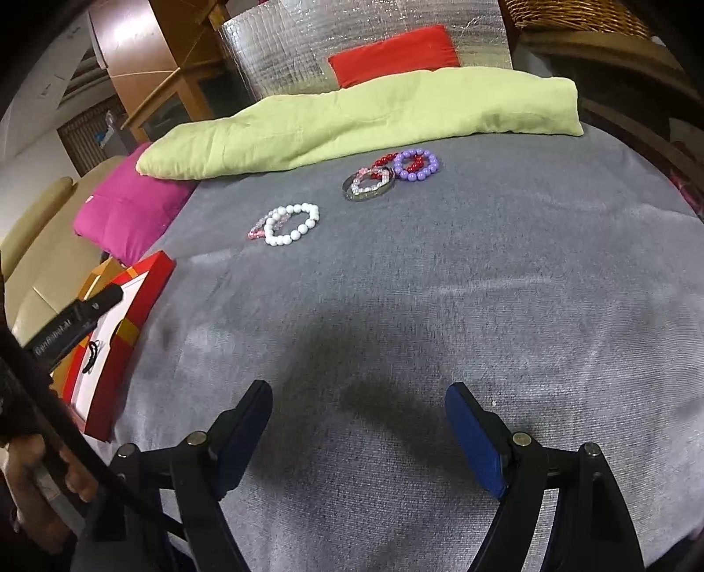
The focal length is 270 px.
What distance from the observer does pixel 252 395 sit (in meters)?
0.095

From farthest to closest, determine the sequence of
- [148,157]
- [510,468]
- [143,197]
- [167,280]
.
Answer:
[143,197] → [148,157] → [167,280] → [510,468]

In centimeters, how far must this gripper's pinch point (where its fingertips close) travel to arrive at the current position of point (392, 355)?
2.8

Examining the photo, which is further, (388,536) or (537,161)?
(537,161)

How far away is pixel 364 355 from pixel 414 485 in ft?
0.249

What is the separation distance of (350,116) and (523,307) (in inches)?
15.11

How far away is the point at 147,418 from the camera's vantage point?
0.569 ft

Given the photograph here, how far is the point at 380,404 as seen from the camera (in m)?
0.132

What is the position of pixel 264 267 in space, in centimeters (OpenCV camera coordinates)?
(-8.7, -4.0, 24.2)

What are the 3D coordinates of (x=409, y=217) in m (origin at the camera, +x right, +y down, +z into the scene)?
(0.046, -0.080, 0.220)

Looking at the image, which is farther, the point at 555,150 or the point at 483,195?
the point at 555,150

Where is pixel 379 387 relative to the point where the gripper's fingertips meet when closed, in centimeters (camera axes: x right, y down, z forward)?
(1.1, 0.4, 0.8)

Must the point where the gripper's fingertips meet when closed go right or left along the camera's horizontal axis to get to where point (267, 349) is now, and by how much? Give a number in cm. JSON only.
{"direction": "left", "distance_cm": 6.2}

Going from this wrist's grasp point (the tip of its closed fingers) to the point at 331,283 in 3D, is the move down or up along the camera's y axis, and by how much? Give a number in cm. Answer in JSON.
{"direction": "up", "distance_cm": 5.7}

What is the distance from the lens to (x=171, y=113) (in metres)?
0.646

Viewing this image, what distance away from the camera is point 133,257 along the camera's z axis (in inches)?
16.50

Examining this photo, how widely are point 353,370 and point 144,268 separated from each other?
39.4 centimetres

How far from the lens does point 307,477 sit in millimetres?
118

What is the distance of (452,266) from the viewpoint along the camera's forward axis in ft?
0.565

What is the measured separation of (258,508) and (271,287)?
6.52 inches

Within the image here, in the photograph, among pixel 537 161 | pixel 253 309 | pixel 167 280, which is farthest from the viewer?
pixel 167 280

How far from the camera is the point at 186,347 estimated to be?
20.8cm

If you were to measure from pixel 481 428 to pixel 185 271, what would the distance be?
36.1 centimetres

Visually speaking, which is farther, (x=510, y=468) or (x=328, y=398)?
(x=328, y=398)

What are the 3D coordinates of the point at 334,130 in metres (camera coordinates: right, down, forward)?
(-0.035, -0.285, 0.359)

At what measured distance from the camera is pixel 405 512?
9.6cm

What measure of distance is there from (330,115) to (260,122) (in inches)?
5.21
